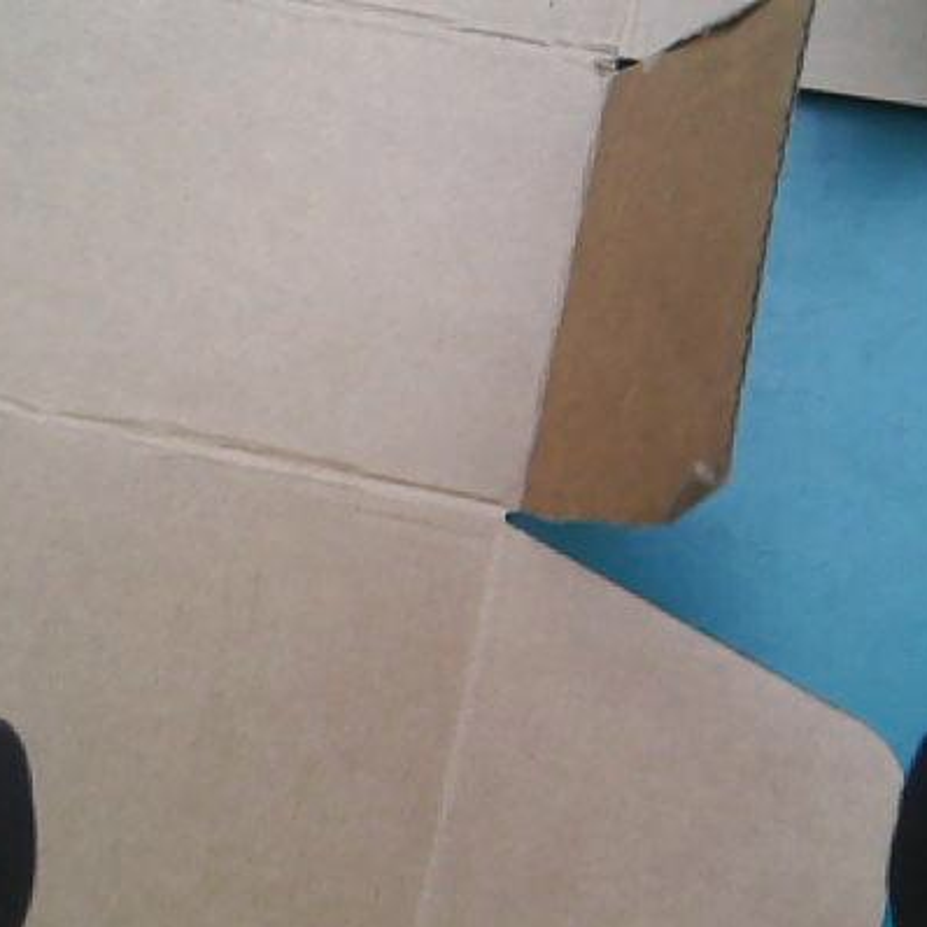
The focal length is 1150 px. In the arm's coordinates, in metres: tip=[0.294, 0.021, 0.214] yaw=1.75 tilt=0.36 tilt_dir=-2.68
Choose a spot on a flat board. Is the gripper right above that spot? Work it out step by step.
Flat board: at (178, 352)
Going straight down, the gripper lands at: (520, 639)
Error right in the picture ≈ -0.079 m
Error up in the picture ≈ 0.063 m
Picture right, in the arm's axes = (cos(yaw), sin(yaw)) = (cos(1.75), sin(1.75)) = (-0.178, 0.984)
Picture up, in the arm's axes = (-sin(yaw), cos(yaw)) = (-0.984, -0.178)
Move = error right × picture right + error up × picture up = -0.079 × (-0.178, 0.984) + 0.063 × (-0.984, -0.178) = (-0.048, -0.089) m
Goal = tip + move = (0.294, 0.021) + (-0.048, -0.089) = (0.246, -0.068) m
Length of the move = √((-0.048)² + (-0.089)²) = 0.101 m
Lined up (within 0.02 m)? 0.101 ≥ 0.02, so no
